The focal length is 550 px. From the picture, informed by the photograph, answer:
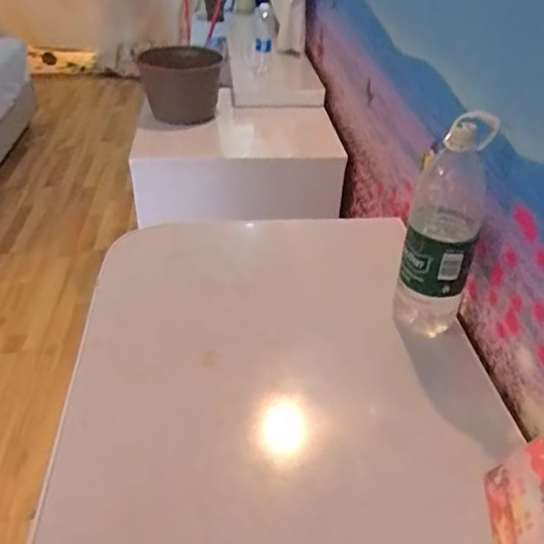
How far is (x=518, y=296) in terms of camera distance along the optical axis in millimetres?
658

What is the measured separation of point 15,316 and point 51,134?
0.81 m

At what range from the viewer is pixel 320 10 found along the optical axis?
4.334 ft

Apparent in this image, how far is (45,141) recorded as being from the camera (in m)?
1.96

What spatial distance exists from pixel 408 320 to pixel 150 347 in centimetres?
36.1

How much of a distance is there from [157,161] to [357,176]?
1.482 feet

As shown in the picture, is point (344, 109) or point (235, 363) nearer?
point (235, 363)

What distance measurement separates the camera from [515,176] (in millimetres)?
627

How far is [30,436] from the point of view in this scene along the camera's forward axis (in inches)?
49.09

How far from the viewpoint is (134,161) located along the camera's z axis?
1209mm

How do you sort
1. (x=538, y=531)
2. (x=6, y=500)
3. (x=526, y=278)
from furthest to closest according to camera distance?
1. (x=6, y=500)
2. (x=526, y=278)
3. (x=538, y=531)

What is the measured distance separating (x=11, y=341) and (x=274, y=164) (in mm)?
836

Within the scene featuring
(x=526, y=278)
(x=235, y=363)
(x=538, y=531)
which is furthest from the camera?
(x=235, y=363)

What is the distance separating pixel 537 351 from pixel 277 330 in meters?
0.33

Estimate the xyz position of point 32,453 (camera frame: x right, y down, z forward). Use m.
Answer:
(-0.534, 0.403, 1.220)

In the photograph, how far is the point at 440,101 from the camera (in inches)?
32.96

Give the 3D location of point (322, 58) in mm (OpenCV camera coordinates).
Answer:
(128, -540, 1384)

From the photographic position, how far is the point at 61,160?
79.08 inches

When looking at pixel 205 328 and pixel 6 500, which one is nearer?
pixel 205 328

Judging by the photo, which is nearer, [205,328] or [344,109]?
[205,328]

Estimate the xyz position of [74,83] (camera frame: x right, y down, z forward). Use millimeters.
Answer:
(-802, -764, 2226)

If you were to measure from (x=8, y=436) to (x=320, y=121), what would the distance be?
43.43 inches

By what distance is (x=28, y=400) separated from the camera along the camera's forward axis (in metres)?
1.34
